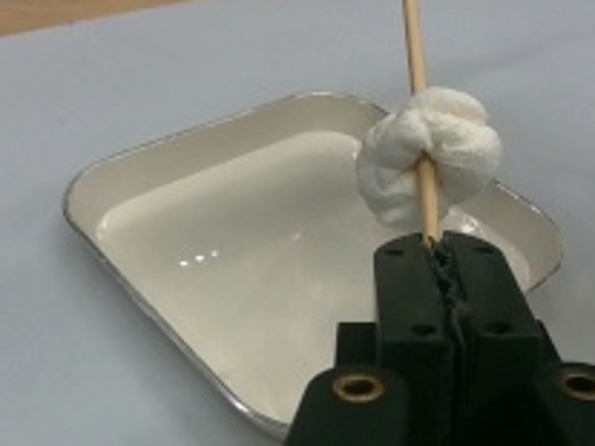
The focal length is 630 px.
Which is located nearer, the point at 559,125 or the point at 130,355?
the point at 130,355

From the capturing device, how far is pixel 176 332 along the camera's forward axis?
194 millimetres

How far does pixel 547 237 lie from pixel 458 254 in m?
0.16

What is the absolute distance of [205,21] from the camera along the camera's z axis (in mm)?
404

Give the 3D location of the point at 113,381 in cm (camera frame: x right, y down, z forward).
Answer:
(-5.7, 5.0, 20.1)

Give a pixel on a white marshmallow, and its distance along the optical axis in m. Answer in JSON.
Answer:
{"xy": [432, 151], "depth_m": 0.138}

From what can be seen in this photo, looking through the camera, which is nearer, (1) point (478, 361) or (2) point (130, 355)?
(1) point (478, 361)

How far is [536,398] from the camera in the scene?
0.07 m

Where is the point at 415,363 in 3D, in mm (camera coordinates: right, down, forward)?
(15, 18, 76)

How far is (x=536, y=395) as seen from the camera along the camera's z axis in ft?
0.22

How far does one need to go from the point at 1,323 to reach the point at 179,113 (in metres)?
0.14

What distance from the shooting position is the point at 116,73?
1.142 ft

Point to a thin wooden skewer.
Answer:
(412, 21)

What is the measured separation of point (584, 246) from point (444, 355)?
0.22 metres

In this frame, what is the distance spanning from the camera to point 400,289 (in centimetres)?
9.0

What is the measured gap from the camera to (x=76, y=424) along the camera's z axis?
189 mm

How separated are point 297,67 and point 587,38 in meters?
0.22

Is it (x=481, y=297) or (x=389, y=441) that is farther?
(x=481, y=297)

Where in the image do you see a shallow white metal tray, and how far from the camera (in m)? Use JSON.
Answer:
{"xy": [240, 254], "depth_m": 0.246}

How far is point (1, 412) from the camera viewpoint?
7.54 inches
